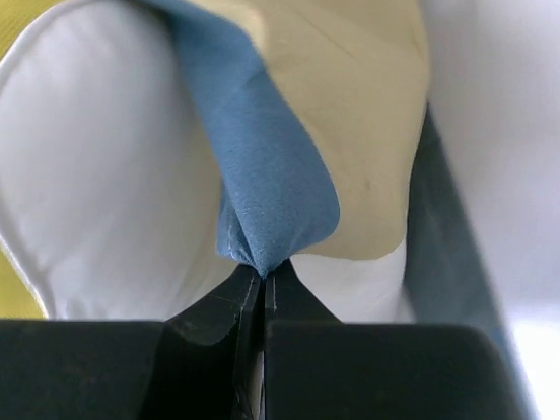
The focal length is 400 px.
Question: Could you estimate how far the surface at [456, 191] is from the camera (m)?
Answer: Maybe 0.235 metres.

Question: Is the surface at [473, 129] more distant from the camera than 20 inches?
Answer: no

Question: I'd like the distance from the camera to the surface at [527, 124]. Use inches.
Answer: 8.1 inches, roughly.

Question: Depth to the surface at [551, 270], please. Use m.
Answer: 0.200 metres, roughly.

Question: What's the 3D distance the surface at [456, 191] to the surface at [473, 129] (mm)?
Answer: About 37 millimetres.

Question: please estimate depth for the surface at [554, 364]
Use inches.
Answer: It's about 7.8 inches away.

